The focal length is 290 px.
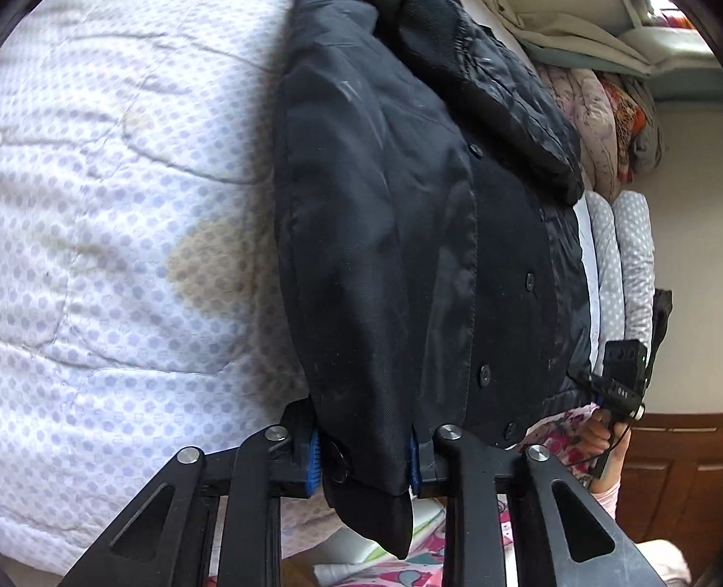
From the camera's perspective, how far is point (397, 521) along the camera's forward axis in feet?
0.222

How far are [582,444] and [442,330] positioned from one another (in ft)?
1.361

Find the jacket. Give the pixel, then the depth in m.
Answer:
(393, 247), 0.093 m

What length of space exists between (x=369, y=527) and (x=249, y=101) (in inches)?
7.04

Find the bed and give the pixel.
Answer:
(106, 218)

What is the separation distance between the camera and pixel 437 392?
0.491 feet

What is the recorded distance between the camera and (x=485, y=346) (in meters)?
0.181

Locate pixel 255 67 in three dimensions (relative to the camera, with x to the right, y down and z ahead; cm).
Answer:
(-5.5, -11.9, 11.3)

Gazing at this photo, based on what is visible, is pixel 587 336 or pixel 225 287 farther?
pixel 587 336

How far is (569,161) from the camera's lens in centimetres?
27.4

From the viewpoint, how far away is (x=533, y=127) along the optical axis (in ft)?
0.733

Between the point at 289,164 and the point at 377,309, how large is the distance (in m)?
0.054

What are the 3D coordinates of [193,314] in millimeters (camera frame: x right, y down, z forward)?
(-59, 7, 92)

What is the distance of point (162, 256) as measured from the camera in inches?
3.38

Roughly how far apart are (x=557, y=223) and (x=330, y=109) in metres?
0.348

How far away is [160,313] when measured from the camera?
8.4cm

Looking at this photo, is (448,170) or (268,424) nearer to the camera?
(268,424)

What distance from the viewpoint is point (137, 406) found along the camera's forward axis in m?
0.075

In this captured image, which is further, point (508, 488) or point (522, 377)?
point (522, 377)
